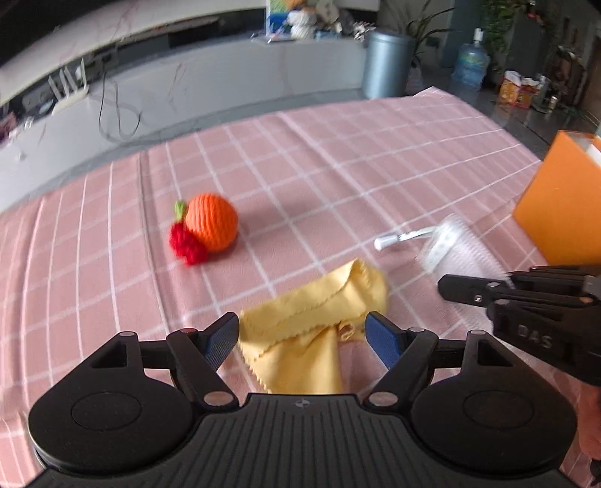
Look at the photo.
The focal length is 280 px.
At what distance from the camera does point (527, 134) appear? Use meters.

approx. 1.379 meters

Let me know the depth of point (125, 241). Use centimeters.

approx. 20.6 centimeters

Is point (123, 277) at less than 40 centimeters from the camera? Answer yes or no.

yes

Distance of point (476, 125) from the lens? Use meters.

approx. 0.363 meters

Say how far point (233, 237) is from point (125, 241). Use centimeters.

approx. 10.1 centimeters

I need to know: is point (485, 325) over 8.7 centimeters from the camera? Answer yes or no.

yes

